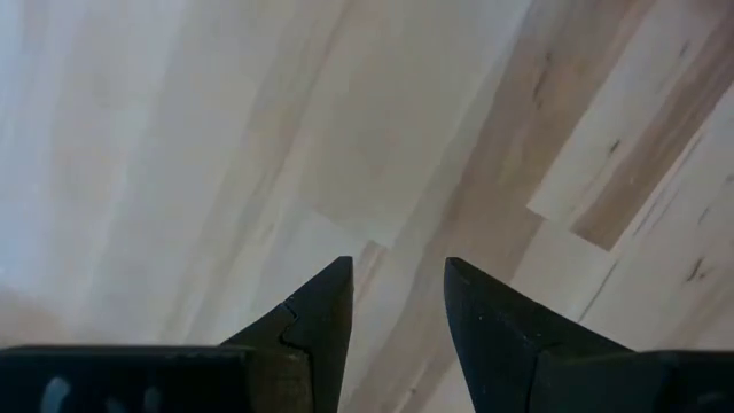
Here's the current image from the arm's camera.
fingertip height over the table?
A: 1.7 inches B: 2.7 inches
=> B: 2.7 inches
